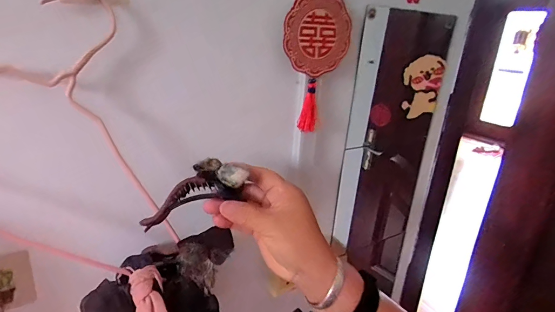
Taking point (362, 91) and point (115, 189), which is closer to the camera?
point (115, 189)

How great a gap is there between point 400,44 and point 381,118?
0.823ft

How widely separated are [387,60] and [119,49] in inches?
34.53

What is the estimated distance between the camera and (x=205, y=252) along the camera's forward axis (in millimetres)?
388

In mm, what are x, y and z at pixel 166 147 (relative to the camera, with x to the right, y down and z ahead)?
(-131, -10, 409)

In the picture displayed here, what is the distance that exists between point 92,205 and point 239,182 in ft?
0.61

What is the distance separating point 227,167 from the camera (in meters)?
0.37

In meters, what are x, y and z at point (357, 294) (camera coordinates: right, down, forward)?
(0.080, 0.139, 0.347)

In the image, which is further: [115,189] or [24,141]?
[115,189]

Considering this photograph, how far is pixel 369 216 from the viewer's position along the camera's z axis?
4.262ft

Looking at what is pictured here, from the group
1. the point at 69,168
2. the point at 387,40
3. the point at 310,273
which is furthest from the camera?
the point at 387,40

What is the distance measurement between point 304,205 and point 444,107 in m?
0.34

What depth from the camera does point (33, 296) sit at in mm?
370

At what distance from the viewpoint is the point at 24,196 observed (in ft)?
1.17

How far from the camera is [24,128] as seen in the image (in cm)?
35.4

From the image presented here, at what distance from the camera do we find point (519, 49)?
92.8 centimetres

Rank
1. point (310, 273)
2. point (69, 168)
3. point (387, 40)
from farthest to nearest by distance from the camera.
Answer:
point (387, 40) → point (69, 168) → point (310, 273)

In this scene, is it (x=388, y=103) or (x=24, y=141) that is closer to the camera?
(x=24, y=141)

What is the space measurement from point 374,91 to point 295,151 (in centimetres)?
74.3

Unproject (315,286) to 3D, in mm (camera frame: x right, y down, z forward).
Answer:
(37, 128, 340)

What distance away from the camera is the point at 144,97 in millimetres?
380

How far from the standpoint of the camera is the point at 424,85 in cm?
95.7

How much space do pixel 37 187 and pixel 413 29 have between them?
90.8cm
